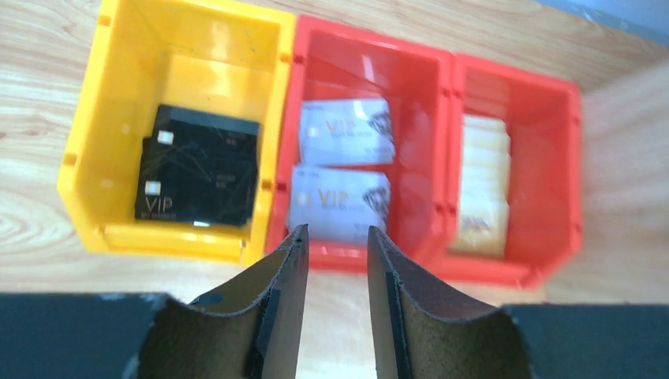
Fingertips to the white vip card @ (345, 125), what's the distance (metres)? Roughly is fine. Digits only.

0.18

